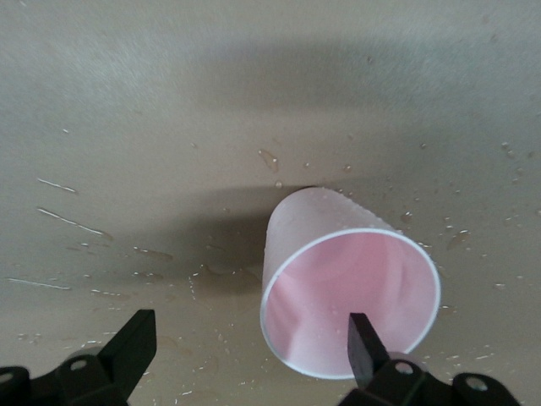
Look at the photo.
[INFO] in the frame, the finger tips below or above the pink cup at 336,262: Below
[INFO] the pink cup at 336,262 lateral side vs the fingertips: Right
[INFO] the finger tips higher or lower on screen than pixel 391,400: Higher
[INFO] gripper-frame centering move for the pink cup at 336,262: 2.0 in to the right and 0.9 in up
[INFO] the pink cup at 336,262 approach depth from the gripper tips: 2.0 in
